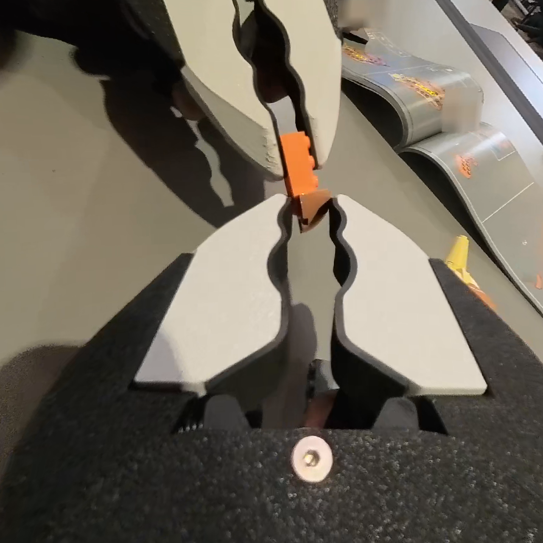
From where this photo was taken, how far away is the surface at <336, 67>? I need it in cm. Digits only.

13.0

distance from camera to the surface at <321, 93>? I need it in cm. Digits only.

12.9

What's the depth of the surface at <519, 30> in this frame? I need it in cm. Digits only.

296.9

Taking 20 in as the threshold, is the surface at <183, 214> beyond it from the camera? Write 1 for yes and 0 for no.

0

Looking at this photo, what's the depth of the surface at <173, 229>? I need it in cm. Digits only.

19.3

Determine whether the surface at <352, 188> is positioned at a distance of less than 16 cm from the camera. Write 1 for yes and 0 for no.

0

